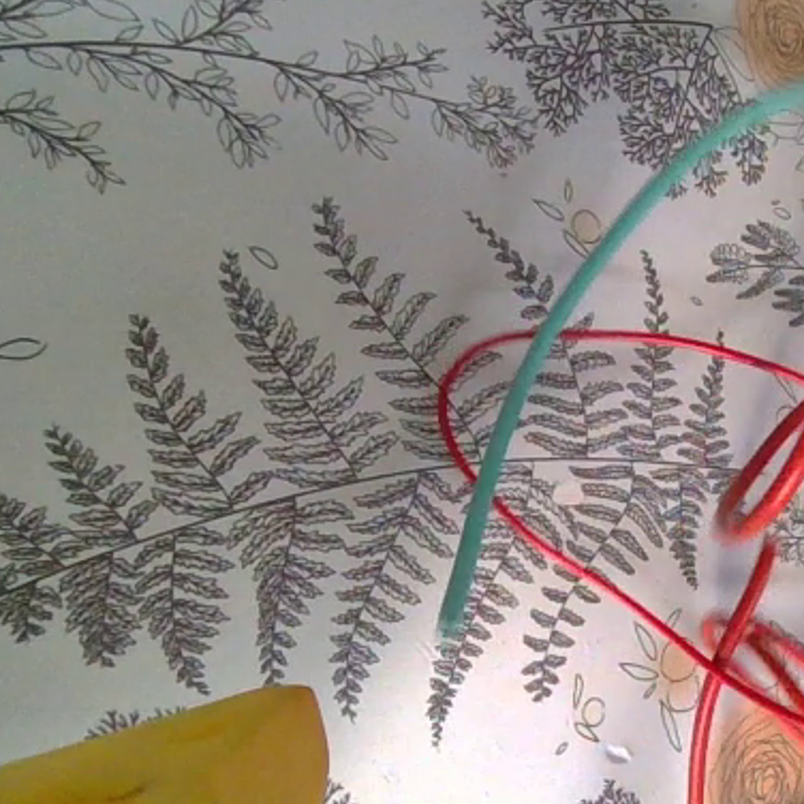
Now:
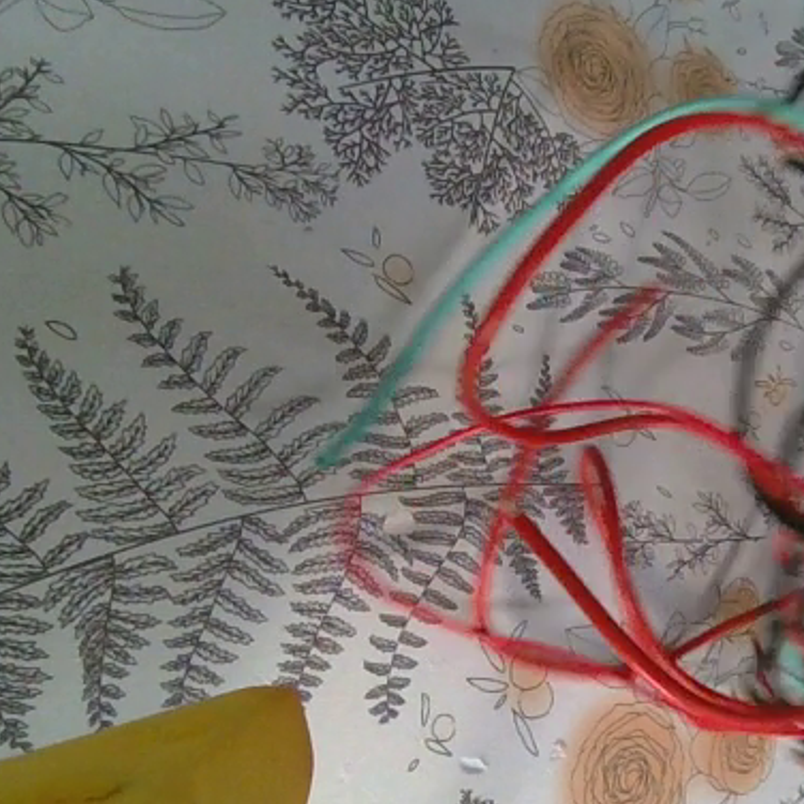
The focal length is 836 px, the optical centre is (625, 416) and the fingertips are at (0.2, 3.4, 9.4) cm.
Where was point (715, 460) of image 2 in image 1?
out of view
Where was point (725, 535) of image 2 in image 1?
out of view
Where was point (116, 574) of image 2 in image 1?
[296, 518]
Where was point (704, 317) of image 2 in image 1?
out of view
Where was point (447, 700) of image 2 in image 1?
[599, 683]
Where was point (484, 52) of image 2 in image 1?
[684, 6]
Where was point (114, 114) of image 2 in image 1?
[329, 37]
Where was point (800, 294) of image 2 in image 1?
out of view
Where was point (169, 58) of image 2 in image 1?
out of view
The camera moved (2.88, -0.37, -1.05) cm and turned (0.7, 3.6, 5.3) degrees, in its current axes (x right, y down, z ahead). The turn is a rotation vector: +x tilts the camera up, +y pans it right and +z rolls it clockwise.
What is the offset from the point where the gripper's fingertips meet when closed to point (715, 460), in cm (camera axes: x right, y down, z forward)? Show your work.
In image 1: out of view, so can't triangulate
Depth ≈ 24.8 cm
Right of the camera = (x - centre x) * depth / focal length = (715 - 625) * 24.8 / 836 = 2.7 cm
Down from the camera = (y - centre y) * depth / focal length = (460 - 416) * 24.8 / 836 = 1.3 cm
From the fingertips = (right, down, depth) - fingertips = (2.7, 1.3, 24.8) - (0.2, 3.4, 9.4) = (2.5, -2.1, 15.4) cm
If I closed now, would that point be between the fingertips? no
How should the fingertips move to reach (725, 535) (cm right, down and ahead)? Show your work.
In image 1: out of view, so can't triangulate
Depth ≈ 24.7 cm
Right of the camera = (x - centre x) * depth / focal length = (725 - 625) * 24.7 / 836 = 3.0 cm
Down from the camera = (y - centre y) * depth / focal length = (535 - 416) * 24.7 / 836 = 3.5 cm
From the fingertips = (right, down, depth) - fingertips = (3.0, 3.5, 24.7) - (0.2, 3.4, 9.4) = (2.8, 0.1, 15.3) cm
If I closed now, would that point be between the fingertips? no
